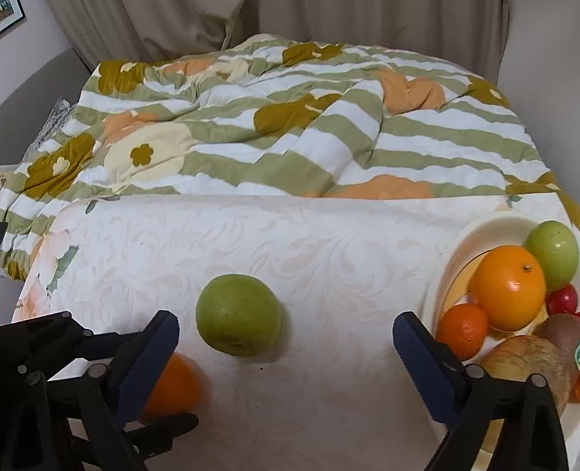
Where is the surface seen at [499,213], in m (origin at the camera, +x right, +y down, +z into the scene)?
(0.161, -0.018, 0.155)

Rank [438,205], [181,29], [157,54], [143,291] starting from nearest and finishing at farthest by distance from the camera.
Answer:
1. [143,291]
2. [438,205]
3. [181,29]
4. [157,54]

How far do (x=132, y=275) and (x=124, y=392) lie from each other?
17.6 cm

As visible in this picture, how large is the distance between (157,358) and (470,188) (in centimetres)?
47.9

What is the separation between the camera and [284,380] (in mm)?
151

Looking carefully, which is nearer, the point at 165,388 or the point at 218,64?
the point at 165,388

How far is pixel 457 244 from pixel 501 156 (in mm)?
537

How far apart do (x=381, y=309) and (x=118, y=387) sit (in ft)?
0.524

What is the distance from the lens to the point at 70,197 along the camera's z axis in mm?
582

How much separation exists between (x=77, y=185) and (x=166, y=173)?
0.361m

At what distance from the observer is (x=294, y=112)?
1.801 ft

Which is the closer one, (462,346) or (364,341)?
(462,346)

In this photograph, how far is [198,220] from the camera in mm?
230

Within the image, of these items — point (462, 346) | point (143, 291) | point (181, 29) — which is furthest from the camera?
point (181, 29)

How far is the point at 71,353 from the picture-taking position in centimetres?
11.6

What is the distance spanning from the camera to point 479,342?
0.114 metres

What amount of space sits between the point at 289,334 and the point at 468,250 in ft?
0.462

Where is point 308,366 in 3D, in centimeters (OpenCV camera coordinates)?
(1.2, 8.4, 15.5)

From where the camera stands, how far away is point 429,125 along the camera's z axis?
548 mm

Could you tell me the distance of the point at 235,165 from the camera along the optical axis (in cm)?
52.3

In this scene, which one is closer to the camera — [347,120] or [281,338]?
[281,338]

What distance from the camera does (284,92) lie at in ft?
2.153

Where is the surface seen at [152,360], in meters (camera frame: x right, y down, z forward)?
(-0.051, 0.046, 0.080)
